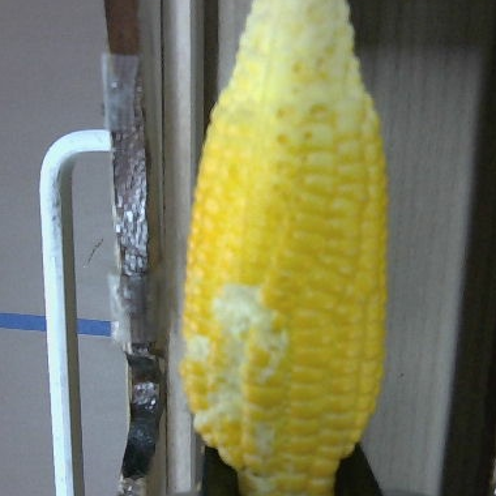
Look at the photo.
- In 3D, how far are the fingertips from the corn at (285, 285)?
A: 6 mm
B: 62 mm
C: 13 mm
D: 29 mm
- B: 62 mm
